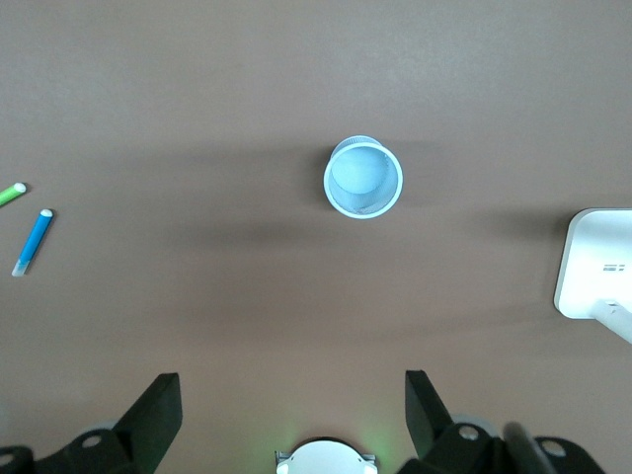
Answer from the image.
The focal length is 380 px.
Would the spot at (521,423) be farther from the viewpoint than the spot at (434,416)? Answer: yes
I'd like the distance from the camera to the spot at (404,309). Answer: 60.0 centimeters
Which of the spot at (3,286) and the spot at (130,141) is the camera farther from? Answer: the spot at (3,286)
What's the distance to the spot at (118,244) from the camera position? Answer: 59.1 centimeters
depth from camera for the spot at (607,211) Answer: 51.9 centimeters
